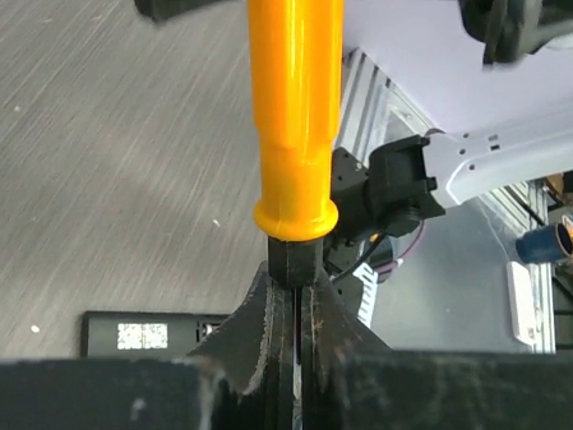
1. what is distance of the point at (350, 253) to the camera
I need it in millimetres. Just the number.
580
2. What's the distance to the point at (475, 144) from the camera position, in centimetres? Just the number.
45.8
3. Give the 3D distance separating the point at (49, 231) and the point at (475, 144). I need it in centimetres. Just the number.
37.1
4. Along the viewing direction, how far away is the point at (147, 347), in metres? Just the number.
0.391
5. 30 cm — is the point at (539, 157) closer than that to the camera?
No.
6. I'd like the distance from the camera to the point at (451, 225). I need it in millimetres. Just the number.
776
